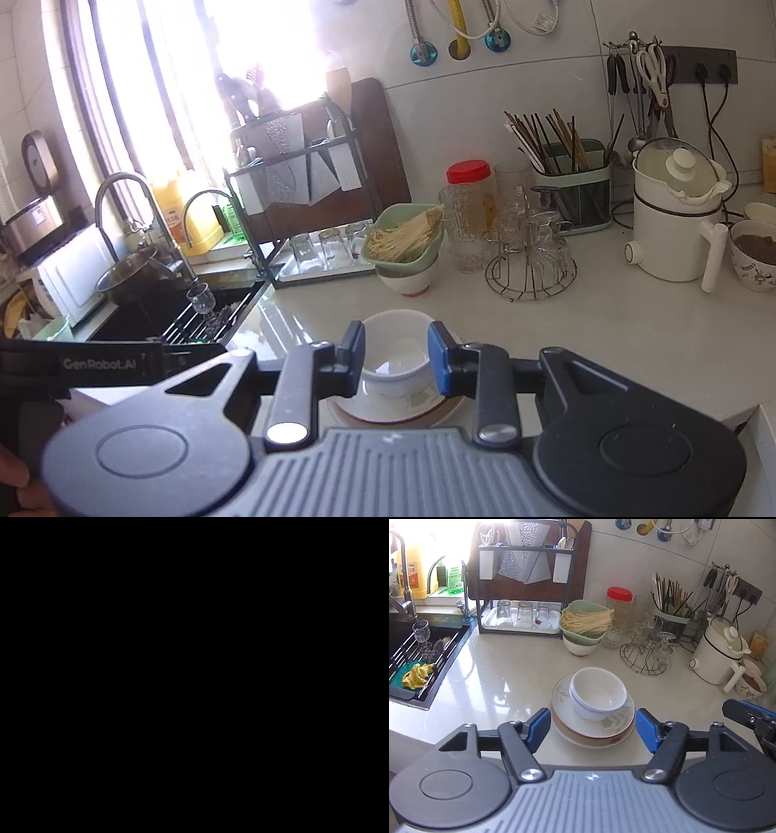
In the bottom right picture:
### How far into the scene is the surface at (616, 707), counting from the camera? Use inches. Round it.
16 inches

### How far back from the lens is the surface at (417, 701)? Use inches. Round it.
16 inches

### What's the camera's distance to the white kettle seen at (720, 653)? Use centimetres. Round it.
58 centimetres

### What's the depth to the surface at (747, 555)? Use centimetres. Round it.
60 centimetres

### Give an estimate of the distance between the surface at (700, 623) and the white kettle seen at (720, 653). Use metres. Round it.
0.27 metres

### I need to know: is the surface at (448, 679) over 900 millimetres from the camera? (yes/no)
No

